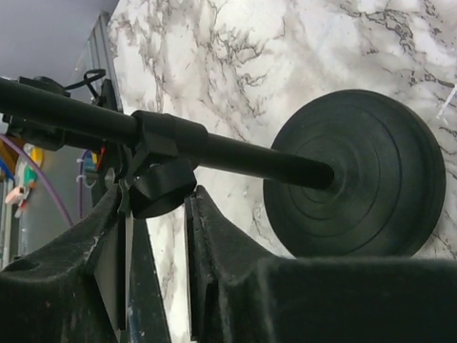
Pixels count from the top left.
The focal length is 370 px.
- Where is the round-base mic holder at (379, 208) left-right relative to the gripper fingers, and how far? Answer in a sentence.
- My estimate is 11.1 centimetres to the right.
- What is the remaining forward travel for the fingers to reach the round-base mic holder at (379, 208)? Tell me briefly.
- About 1.7 centimetres, forward only.
